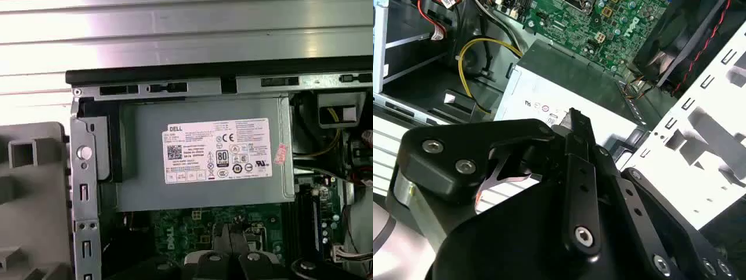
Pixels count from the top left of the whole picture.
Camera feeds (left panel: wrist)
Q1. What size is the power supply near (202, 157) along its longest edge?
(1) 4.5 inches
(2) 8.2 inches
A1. 1

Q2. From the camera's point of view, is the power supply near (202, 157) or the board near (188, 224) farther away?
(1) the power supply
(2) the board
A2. 2

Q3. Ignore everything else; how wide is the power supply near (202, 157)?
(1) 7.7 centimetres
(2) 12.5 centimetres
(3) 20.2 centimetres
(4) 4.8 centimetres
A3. 1

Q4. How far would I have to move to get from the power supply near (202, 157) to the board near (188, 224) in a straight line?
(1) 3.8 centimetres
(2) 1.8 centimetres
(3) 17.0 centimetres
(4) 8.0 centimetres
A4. 3

